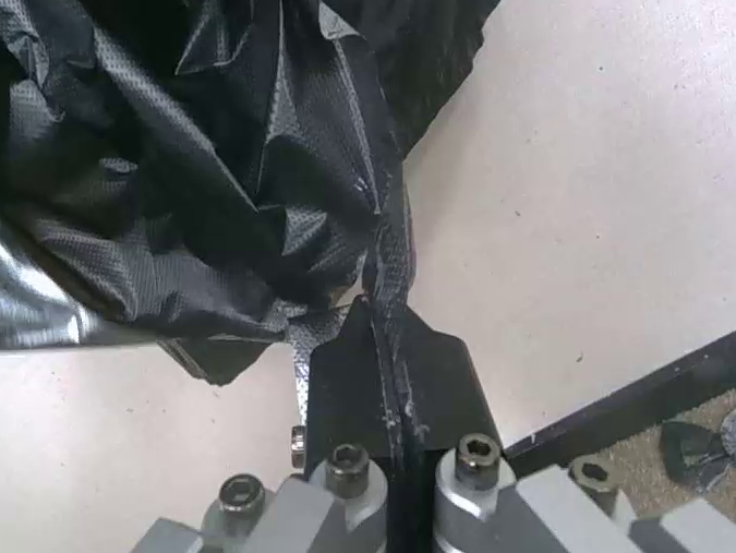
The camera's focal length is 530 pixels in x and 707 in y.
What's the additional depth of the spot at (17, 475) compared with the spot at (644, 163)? Along the optical axis, the spot at (17, 475) is offset behind the spot at (644, 163) by 12.3 centimetres.
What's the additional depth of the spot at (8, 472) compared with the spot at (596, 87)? Along the optical axis, the spot at (8, 472) is offset behind the spot at (596, 87) by 15.3 centimetres.
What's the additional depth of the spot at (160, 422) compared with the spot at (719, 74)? Along the optical axis, the spot at (160, 422) is offset behind the spot at (719, 74) by 13.0 centimetres.
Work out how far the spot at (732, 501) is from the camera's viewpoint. The depth of the spot at (732, 501) is 47.4 centimetres.
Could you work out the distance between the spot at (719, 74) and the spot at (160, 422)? A straight line from the spot at (719, 74) to the spot at (160, 422) would be 48.4 centimetres long.
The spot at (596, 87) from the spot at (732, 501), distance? As the crow flies, the spot at (596, 87) to the spot at (732, 501) is 32.0 centimetres.
